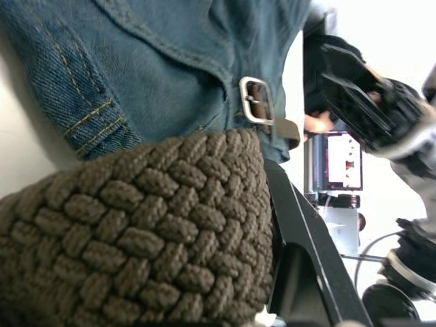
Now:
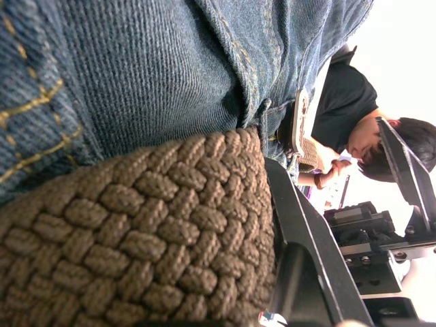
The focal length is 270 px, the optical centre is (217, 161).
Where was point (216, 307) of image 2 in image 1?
moved
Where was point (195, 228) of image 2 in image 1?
moved
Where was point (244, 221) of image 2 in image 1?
moved
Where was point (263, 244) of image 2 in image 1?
moved
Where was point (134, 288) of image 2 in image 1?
moved
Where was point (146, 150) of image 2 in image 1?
on the gripper
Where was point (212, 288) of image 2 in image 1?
moved
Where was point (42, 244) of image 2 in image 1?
on the gripper
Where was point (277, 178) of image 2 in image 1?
on the gripper
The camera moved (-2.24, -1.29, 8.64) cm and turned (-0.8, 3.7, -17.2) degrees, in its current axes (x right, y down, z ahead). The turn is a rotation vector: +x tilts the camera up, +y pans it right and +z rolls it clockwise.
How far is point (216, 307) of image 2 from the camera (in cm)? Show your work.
Same point in image 1: it moved, so can't triangulate
Depth ≈ 5.5 cm
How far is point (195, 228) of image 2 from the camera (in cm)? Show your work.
Same point in image 1: it moved, so can't triangulate
Depth ≈ 5.7 cm
